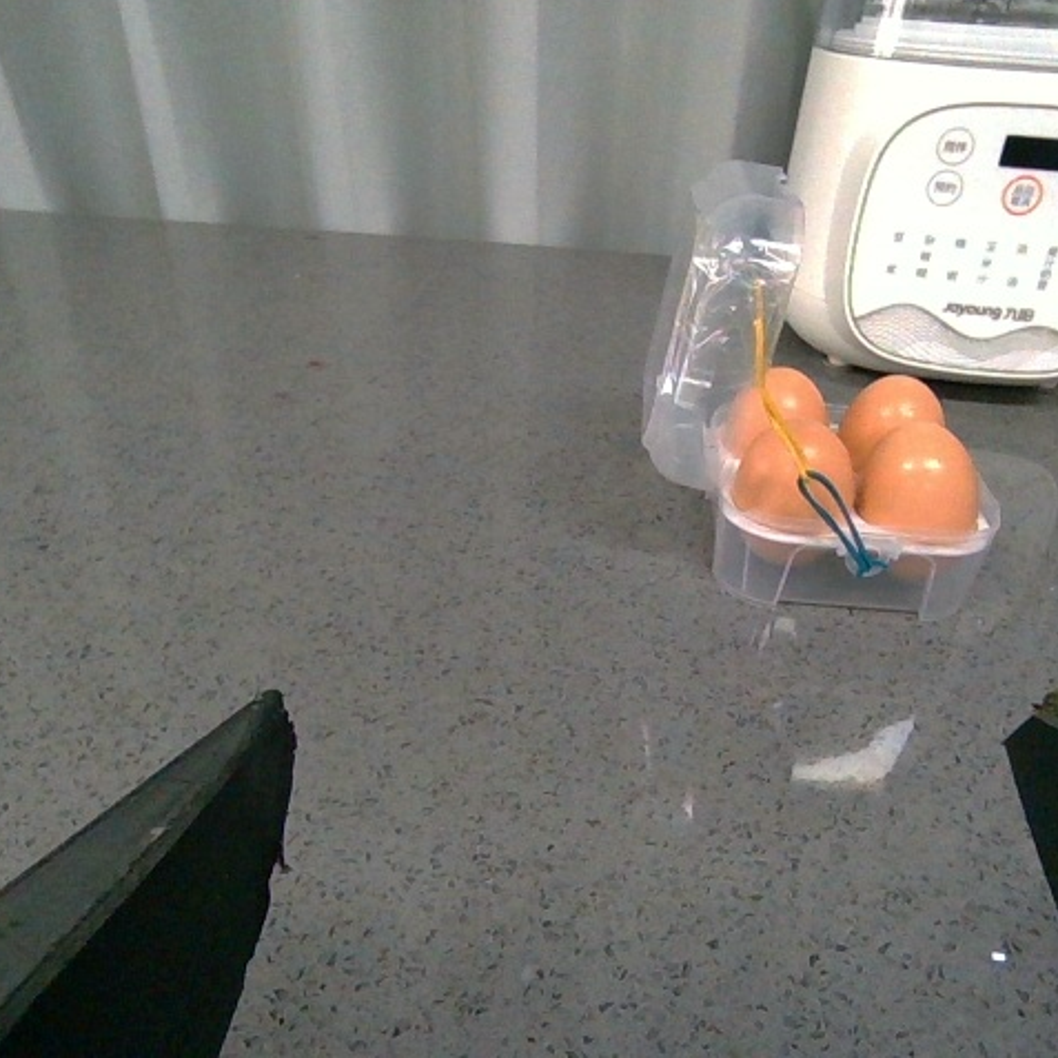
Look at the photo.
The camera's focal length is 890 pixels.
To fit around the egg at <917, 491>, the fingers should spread 1.6 inches.
